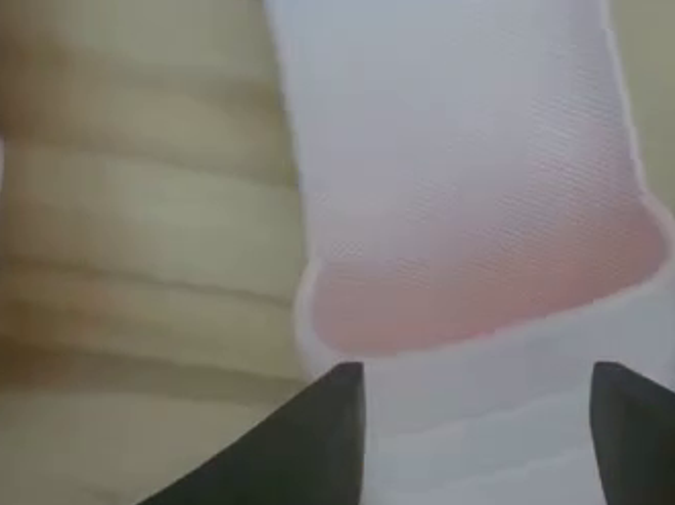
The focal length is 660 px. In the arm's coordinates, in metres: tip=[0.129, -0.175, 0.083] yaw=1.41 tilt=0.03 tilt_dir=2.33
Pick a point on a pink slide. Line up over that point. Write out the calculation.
Pink slide: pixel (461, 164)
Where the gripper would land: (456, 243)
Offset right in the picture ≈ 0.002 m
Offset up in the picture ≈ 0.022 m
Picture right, in the arm's axes = (cos(yaw), sin(yaw)) = (cos(1.41), sin(1.41)) = (0.160, 0.987)
Picture up, in the arm's axes = (-sin(yaw), cos(yaw)) = (-0.987, 0.160)
Move = offset right * picture right + offset up * picture up = 0.002 * (0.160, 0.987) + 0.022 * (-0.987, 0.160) = (-0.021, 0.005) m
Goal = tip + move = (0.129, -0.175) + (-0.021, 0.005) = (0.108, -0.170) m
Distance to move = sqrt((-0.021)^2 + 0.005^2) = 0.022 m
Lined up to begin with (within 0.02 m)? 0.022 >= 0.02, so no
